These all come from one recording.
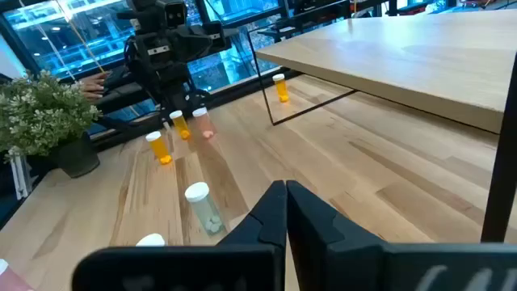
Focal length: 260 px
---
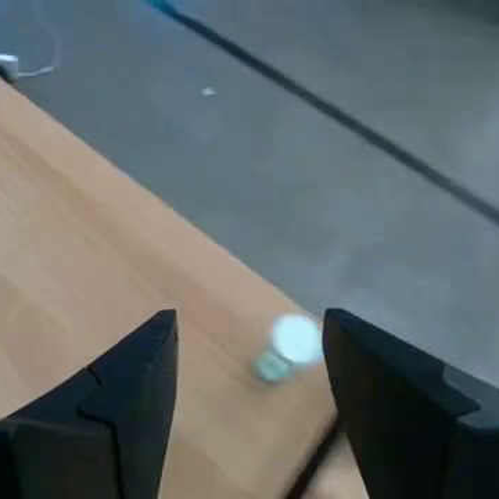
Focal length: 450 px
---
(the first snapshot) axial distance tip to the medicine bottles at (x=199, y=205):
5.9 inches
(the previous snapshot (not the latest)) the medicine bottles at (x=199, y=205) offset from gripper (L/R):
Left by 3.2 inches
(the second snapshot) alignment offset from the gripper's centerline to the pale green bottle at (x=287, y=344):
Right by 1.0 inches / down by 2.9 inches
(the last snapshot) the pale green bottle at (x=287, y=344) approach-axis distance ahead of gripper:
4.2 inches
